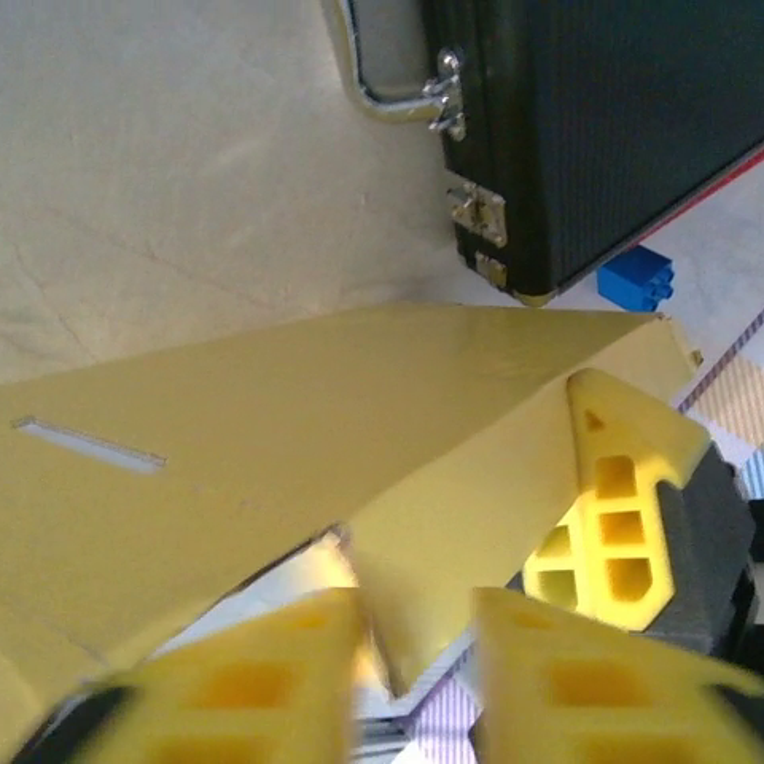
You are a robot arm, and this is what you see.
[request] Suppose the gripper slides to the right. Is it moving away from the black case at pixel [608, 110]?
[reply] no
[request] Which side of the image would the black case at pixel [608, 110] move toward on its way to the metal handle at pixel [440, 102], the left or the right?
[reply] left
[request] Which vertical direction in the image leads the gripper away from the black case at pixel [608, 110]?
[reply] down
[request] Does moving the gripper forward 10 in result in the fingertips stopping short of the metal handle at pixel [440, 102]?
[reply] no
